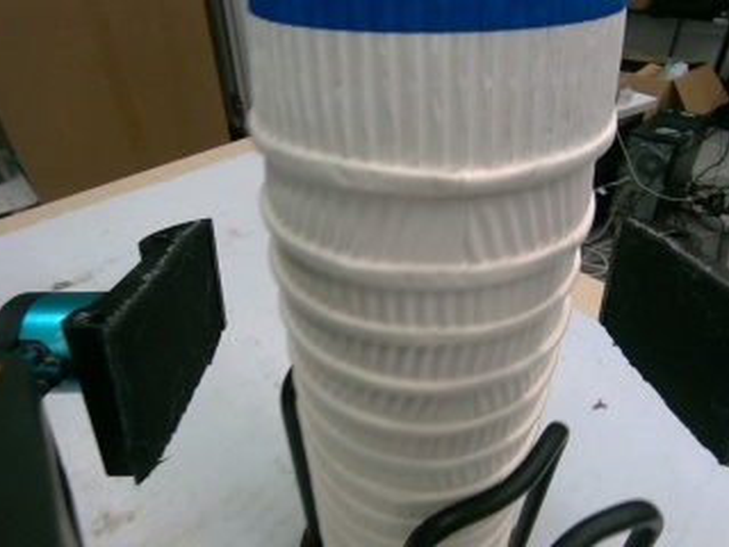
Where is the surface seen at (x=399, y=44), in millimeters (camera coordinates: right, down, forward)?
(6, -37, 79)

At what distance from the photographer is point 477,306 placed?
0.336 ft

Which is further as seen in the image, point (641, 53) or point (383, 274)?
point (641, 53)

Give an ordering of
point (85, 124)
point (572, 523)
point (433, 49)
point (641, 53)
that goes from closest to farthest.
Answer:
1. point (433, 49)
2. point (572, 523)
3. point (85, 124)
4. point (641, 53)

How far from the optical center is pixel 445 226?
9.3 cm

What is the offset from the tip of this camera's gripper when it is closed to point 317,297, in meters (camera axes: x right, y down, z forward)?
(-0.021, -0.001, 0.001)

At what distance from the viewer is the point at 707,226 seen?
1.67m

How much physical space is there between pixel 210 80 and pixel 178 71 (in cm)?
13.0

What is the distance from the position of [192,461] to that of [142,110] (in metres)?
1.81

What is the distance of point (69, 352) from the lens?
0.07 metres

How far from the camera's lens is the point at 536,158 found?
0.09 meters

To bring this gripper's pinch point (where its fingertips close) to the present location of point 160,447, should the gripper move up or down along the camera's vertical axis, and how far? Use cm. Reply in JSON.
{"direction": "down", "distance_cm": 2.2}

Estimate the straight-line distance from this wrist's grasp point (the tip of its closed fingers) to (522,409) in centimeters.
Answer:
4.4

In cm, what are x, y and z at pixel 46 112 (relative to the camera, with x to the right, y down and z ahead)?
(-105.2, -53.2, 164.7)

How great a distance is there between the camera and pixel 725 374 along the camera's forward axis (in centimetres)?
7.6

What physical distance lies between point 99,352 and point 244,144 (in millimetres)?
666

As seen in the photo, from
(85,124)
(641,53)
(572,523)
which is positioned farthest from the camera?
(641,53)

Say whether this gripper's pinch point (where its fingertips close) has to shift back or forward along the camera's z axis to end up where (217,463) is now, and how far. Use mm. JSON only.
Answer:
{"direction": "forward", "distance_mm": 180}

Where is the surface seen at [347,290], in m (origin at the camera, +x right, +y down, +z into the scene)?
(-0.004, 0.004, 0.106)

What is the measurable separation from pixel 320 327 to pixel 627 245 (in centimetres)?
6.9

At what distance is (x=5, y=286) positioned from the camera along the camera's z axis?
443mm

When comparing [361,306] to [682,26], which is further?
[682,26]

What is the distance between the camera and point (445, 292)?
9.9 centimetres

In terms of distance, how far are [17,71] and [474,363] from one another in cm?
192.7

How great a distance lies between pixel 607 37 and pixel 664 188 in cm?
165.2

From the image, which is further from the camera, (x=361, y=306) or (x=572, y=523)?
(x=572, y=523)

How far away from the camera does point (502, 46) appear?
7.9 cm
